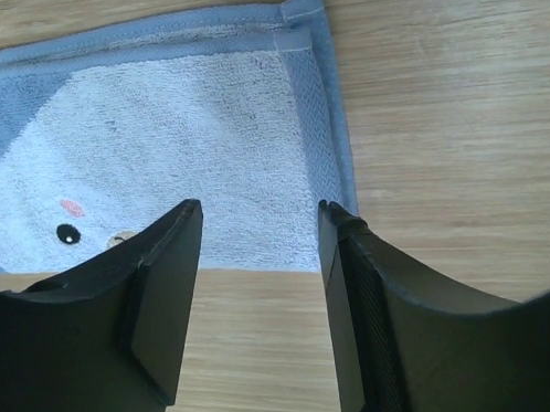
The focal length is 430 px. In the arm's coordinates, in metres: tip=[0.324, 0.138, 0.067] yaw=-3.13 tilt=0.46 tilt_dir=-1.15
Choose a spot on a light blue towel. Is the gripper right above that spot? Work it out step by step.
Light blue towel: at (54, 146)
Going straight down, the gripper lands at: (282, 146)
Gap right in the image: about -0.118 m
Gap up in the image: about -0.012 m
Image right, in the arm's axes = (cos(yaw), sin(yaw)) = (cos(-3.13), sin(-3.13)) = (-1.000, -0.012)
Image up, in the arm's axes = (-sin(yaw), cos(yaw)) = (0.012, -1.000)
Move = gap right * image right + gap up * image up = -0.118 * (-1.000, -0.012) + (-0.012) * (0.012, -1.000) = (0.118, 0.013) m
New position = tip + move = (0.324, 0.138) + (0.118, 0.013) = (0.442, 0.151) m
Distance to move = sqrt(0.118^2 + 0.013^2) = 0.119 m
Lined up (within 0.02 m)? 0.119 >= 0.02, so no
